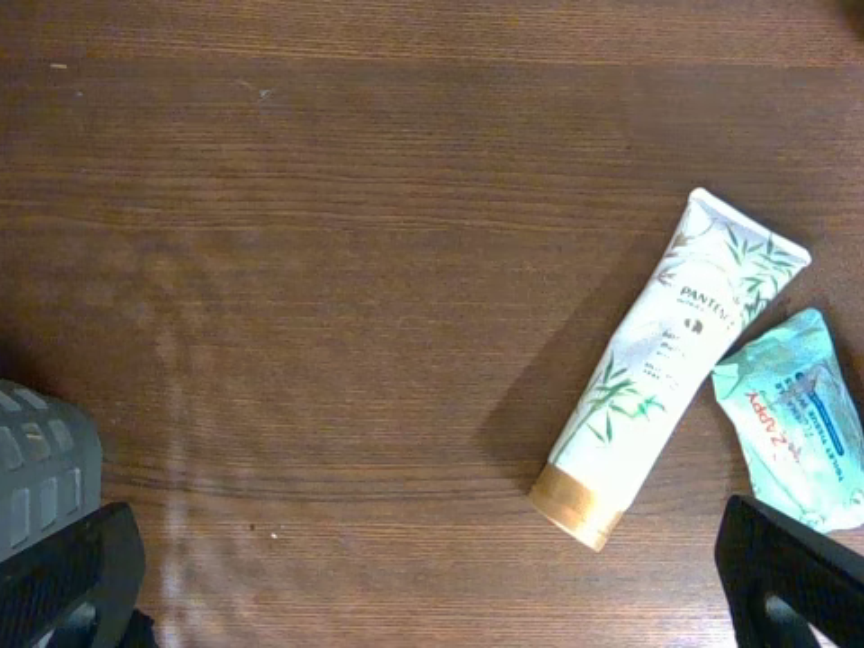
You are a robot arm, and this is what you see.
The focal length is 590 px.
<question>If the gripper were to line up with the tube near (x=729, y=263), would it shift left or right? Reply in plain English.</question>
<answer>Compared with the jaws, the tube near (x=729, y=263) is off to the right.</answer>
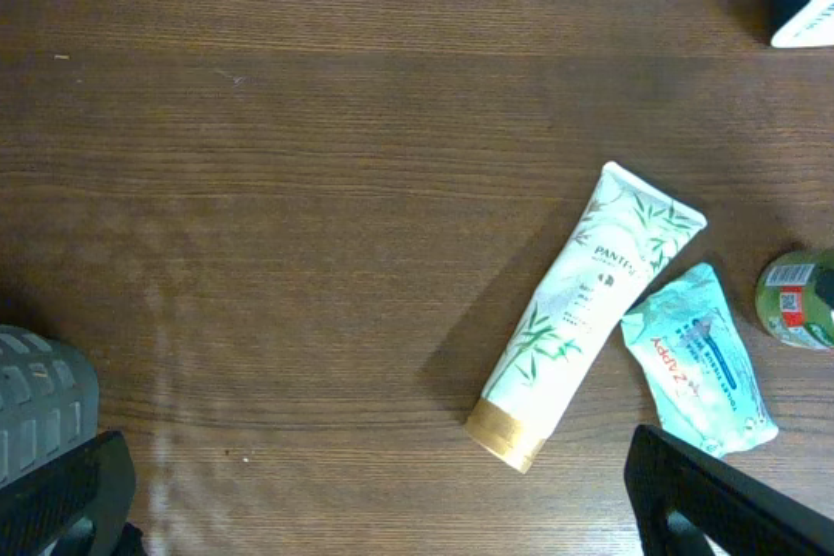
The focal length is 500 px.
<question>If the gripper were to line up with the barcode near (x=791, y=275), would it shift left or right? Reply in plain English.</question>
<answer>Compared with the jaws, the barcode near (x=791, y=275) is off to the right.</answer>
